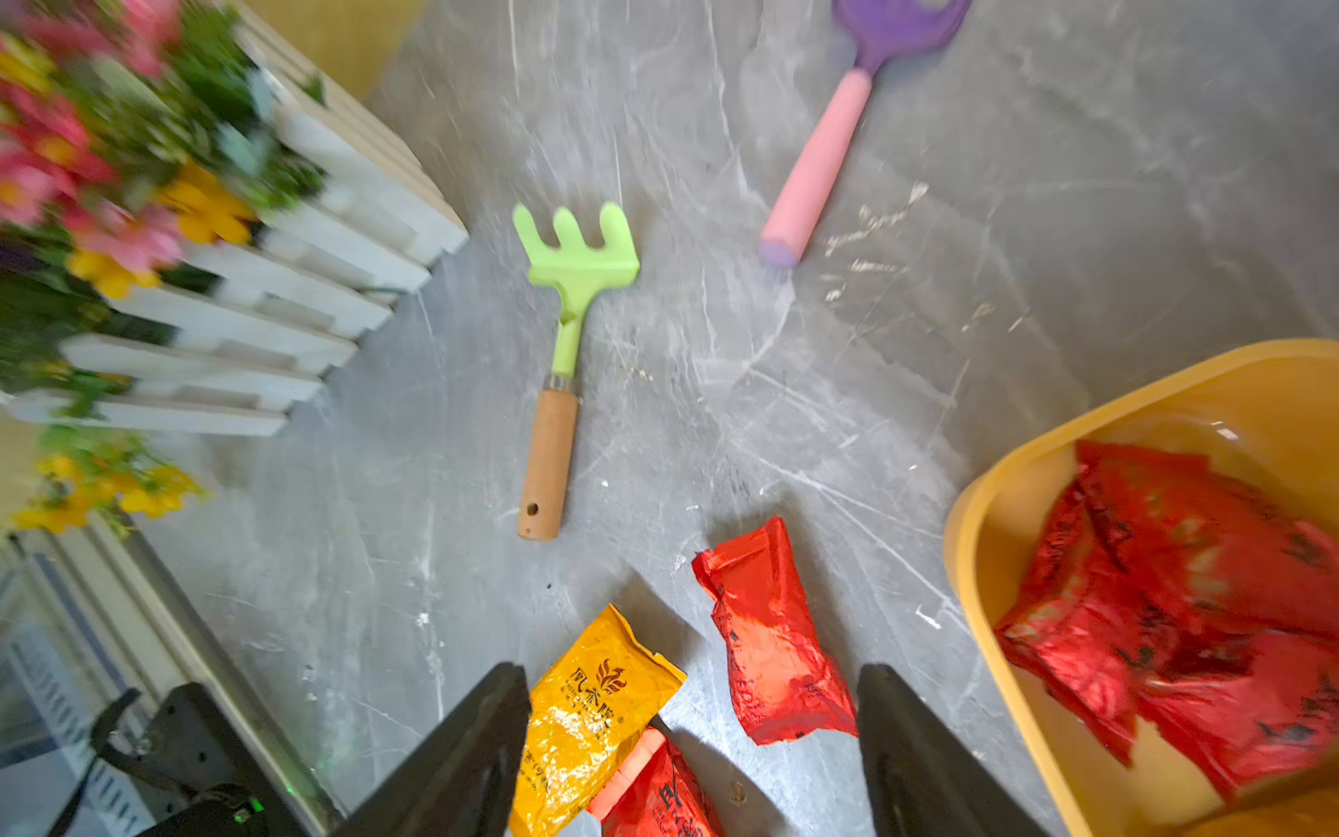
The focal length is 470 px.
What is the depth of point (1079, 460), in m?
0.219
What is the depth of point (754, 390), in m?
0.266
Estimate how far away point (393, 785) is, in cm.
6.4
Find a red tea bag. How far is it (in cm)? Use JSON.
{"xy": [788, 687], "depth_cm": 21.9}
